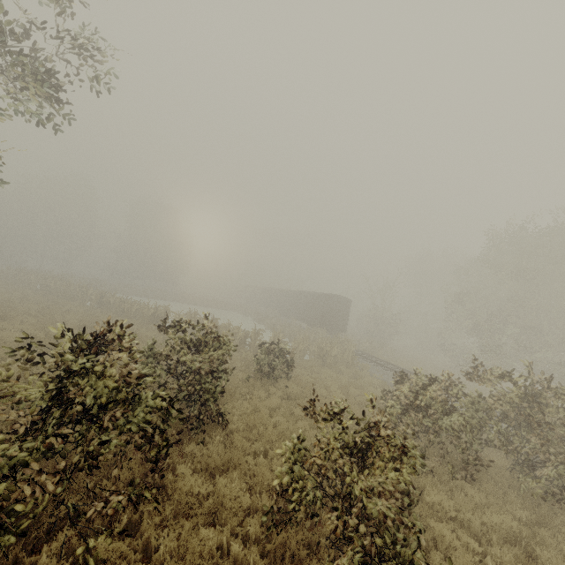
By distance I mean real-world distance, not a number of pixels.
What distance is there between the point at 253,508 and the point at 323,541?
134cm

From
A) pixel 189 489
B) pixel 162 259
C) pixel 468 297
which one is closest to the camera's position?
pixel 189 489

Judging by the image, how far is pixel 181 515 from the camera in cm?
491

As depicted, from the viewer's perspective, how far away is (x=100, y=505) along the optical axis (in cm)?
431

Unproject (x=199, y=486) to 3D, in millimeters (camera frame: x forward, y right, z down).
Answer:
(5453, -1610, 3945)

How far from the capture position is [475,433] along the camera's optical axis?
8219 mm

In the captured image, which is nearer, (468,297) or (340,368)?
(340,368)

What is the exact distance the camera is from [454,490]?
724 cm

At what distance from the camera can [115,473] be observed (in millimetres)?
4570

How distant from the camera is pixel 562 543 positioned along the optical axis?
584 cm

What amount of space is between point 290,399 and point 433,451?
511cm

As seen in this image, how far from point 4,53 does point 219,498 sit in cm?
987

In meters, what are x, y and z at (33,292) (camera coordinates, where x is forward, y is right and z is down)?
(23.53, -20.70, 0.85)

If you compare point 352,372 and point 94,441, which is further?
point 352,372

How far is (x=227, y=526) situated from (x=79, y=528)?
2.20m

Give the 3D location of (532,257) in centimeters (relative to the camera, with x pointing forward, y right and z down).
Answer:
(1986, 1759, -177)

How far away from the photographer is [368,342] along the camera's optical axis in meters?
28.9

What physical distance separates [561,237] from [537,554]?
21.6 meters

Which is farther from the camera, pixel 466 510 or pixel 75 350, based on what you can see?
pixel 466 510

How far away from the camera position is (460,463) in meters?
8.07

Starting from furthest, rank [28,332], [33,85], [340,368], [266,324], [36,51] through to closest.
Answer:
[266,324] → [340,368] → [28,332] → [36,51] → [33,85]

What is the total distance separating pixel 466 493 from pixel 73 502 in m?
8.61
